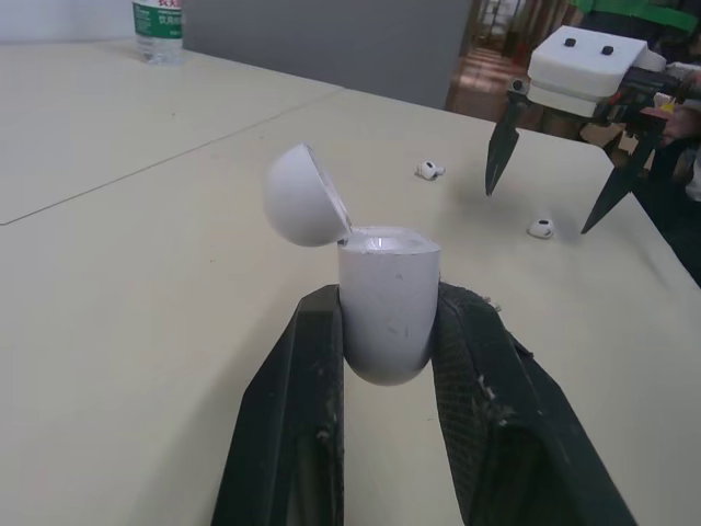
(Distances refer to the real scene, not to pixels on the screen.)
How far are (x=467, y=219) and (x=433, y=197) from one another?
0.039m

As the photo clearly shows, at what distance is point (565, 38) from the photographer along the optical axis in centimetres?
22.5

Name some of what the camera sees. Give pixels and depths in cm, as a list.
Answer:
- white earbud case [387, 295]: 7.8 cm

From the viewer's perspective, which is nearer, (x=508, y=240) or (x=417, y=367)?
(x=417, y=367)

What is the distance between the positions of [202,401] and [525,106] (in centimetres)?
25.6

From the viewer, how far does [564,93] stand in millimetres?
224

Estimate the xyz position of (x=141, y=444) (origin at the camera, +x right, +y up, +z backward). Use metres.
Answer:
(-0.070, -0.060, -0.141)

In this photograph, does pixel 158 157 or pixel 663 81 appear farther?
pixel 158 157

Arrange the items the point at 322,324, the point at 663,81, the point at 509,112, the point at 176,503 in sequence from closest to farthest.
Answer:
the point at 322,324 → the point at 176,503 → the point at 663,81 → the point at 509,112

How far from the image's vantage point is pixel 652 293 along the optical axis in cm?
28.1

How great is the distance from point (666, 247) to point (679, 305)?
0.302 feet

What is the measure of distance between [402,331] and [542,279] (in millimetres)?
222

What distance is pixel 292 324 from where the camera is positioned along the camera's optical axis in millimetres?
76

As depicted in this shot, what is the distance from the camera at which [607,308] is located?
256 mm

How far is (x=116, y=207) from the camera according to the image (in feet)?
0.862

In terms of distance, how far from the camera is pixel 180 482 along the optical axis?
133 millimetres

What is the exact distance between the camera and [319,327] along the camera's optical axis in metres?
0.074

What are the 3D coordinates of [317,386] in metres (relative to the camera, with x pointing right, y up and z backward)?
(-0.005, -0.018, -0.064)
